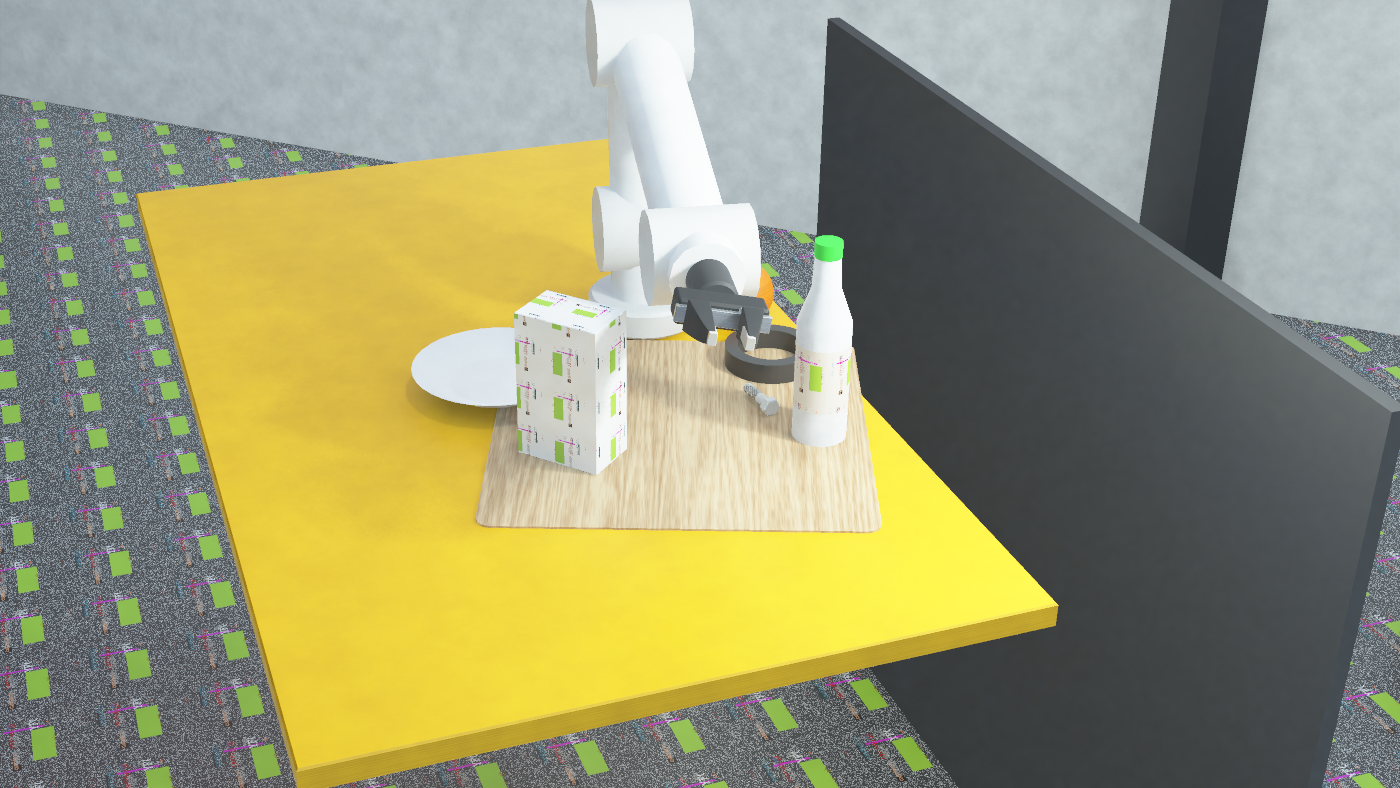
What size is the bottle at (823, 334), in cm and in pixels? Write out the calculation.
Actual size ≈ 23.8 cm
Endpoints: (818, 446), (829, 235)
Size in pixels = √((829 - 818)² + (446 - 235)²) = 211 px
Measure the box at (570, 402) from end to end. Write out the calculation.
Actual size ≈ 18.1 cm
Endpoints: (570, 296), (570, 466)
Size in pixels = 466 - 296 = 170 px
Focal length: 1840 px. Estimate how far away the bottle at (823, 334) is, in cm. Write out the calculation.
Depth = focal length · actual size / size in pixels = 1840 · 23.8 / 211 = 207.5 cm
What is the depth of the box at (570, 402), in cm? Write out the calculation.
Depth = focal length · actual size / size in pixels = 1840 · 18.1 / 170 = 195.9 cm
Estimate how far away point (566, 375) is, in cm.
190.5
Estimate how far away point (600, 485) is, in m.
1.926
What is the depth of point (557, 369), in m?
1.907
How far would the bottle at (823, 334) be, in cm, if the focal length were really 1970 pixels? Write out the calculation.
Depth = focal length · actual size / size in pixels = 1970 · 23.8 / 211 = 222.2 cm
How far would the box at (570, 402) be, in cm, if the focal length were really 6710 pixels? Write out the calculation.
Depth = focal length · actual size / size in pixels = 6710 · 18.1 / 170 = 714.4 cm
